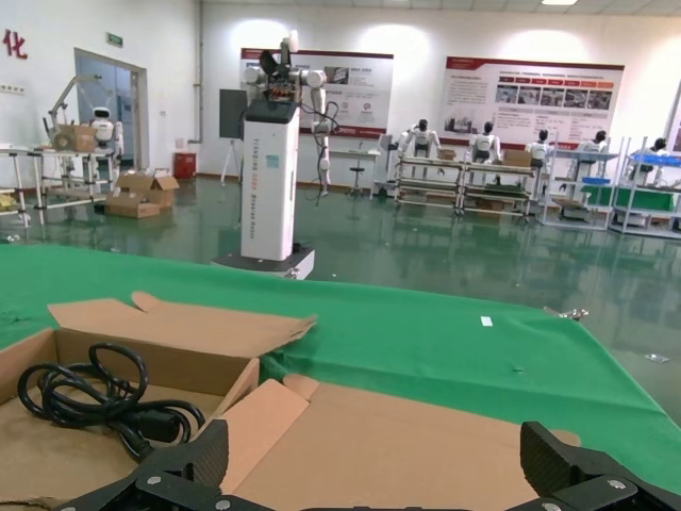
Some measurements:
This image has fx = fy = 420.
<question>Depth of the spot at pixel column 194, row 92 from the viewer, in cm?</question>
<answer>690.8cm</answer>
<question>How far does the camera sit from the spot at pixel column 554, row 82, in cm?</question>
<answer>621.5cm</answer>
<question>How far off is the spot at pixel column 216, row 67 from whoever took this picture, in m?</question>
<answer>6.738m</answer>
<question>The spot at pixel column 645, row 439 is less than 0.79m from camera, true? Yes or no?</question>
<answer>yes</answer>
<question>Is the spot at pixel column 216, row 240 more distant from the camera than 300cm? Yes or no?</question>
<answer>yes</answer>
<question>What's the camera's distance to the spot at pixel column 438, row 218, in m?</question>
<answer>5.550m</answer>
